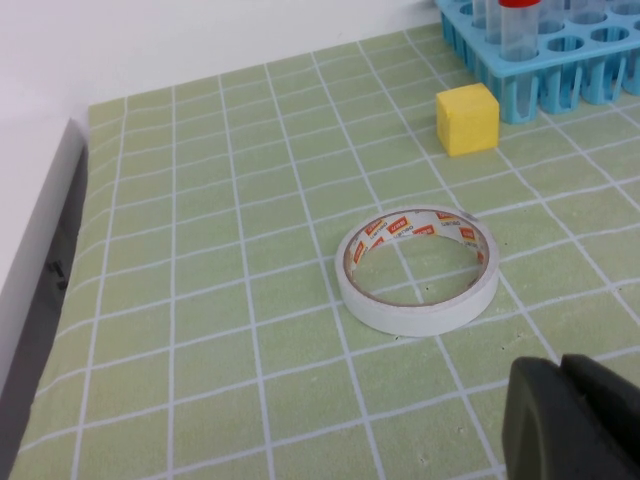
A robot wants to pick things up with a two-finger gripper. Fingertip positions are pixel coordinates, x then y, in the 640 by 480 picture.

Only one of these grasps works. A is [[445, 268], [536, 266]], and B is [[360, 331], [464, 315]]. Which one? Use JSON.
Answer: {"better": "A", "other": "finger_hits_object"}

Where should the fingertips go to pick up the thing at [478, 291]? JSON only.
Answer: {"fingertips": [[460, 267], [516, 262]]}

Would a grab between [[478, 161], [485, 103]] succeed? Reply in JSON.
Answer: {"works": false, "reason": "blocked"}

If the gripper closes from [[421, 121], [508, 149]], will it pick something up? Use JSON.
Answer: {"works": true}

